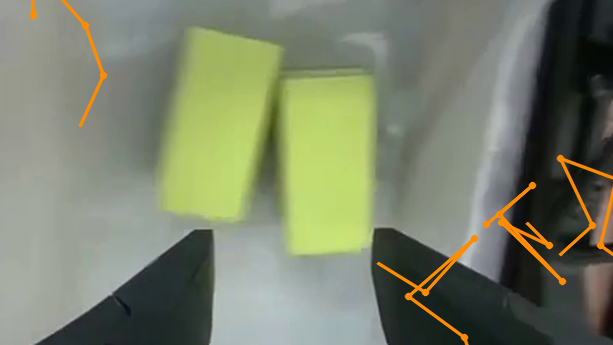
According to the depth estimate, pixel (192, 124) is 6.5 inches from the camera.
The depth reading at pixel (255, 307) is 8.5 inches.
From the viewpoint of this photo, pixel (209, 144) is 6.5 inches away.
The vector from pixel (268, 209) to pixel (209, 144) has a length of 1.9 inches.
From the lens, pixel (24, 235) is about 7.6 inches away.
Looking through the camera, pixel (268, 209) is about 8.1 inches away.
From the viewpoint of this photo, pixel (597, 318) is 9.1 inches away.
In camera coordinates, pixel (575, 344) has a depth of 2.6 inches.
